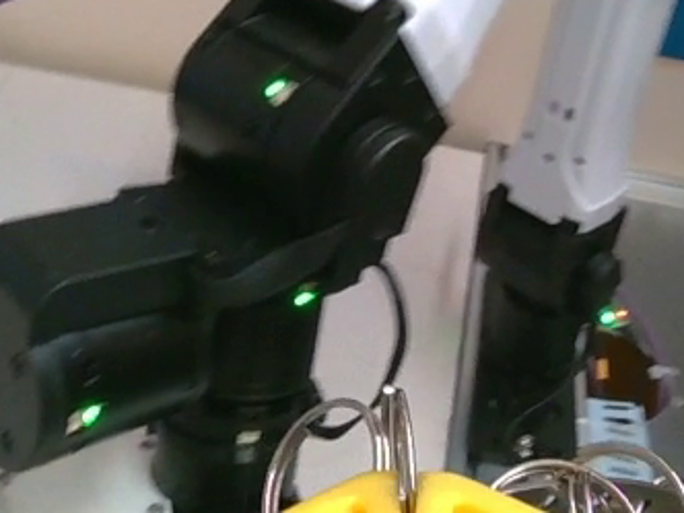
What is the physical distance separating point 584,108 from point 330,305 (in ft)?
0.85

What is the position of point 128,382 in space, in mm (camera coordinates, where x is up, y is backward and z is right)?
(-36, -238, -61)

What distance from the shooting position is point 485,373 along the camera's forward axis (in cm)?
55.7

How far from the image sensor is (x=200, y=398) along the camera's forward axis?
285 millimetres

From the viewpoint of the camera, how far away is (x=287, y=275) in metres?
0.26

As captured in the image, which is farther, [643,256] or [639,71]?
[643,256]

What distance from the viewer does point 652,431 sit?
21.23 inches

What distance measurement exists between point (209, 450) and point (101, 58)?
678 millimetres

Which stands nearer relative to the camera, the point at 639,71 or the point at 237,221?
the point at 237,221

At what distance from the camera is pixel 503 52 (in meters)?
0.78

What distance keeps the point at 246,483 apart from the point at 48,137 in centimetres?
54.8

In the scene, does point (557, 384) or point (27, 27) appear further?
point (27, 27)

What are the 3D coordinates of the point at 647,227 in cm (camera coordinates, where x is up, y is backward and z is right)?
(2.7, -73.4, 28.4)

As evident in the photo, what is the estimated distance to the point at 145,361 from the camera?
0.24 meters

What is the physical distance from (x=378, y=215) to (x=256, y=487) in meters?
0.12

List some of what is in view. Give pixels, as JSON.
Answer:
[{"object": "keyring", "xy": [396, 433]}]

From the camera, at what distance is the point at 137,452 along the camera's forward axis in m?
0.30

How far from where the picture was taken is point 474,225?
71.1 centimetres
